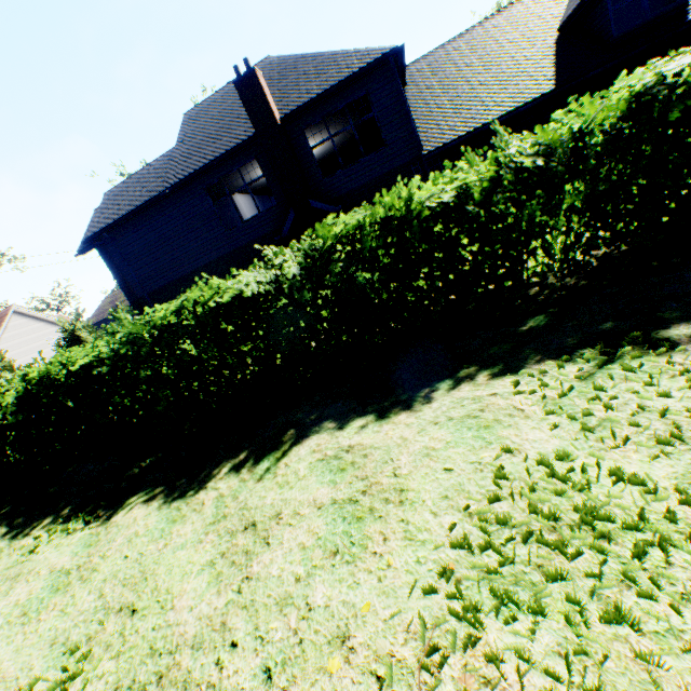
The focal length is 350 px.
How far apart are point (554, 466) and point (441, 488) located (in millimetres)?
829

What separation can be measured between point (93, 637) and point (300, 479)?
91.6 inches

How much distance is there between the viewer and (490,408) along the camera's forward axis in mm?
3381

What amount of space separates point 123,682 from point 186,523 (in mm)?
1729

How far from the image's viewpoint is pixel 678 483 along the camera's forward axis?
2.20 m

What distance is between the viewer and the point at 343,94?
12898 millimetres

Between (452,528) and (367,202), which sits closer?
(452,528)

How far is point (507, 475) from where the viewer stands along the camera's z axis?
2.52 m

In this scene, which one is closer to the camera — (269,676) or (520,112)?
(269,676)

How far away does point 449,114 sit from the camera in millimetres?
13312

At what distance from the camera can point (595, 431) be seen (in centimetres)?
277

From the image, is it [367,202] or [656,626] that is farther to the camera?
[367,202]

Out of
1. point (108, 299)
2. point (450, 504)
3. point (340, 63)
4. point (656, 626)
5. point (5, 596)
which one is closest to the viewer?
point (656, 626)

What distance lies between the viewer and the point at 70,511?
6270 mm

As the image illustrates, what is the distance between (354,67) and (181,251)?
416 inches

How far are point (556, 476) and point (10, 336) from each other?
60.3 metres

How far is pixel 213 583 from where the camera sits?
3.11m

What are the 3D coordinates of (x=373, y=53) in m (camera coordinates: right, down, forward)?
(0.99, -10.49, 12.41)

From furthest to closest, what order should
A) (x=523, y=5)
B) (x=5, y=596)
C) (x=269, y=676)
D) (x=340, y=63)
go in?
(x=523, y=5), (x=340, y=63), (x=5, y=596), (x=269, y=676)

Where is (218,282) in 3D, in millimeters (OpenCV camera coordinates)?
(-2170, -1080, 5910)

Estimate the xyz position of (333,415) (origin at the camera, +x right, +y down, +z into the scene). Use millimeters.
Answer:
(-168, 942, 4672)

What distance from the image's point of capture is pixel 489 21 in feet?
49.4

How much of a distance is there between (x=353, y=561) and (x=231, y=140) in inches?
643
